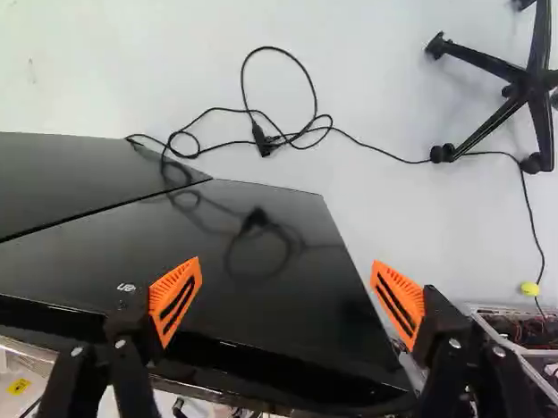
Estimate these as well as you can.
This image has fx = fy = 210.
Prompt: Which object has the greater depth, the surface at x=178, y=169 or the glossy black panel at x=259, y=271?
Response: surface at x=178, y=169

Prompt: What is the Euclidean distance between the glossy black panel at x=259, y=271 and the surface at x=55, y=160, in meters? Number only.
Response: 0.60

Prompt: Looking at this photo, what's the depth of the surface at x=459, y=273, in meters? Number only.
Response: 0.95

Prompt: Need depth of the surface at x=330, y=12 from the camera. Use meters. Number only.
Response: 0.77

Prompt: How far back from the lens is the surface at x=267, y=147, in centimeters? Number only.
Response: 89

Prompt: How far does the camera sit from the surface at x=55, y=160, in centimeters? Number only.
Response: 52

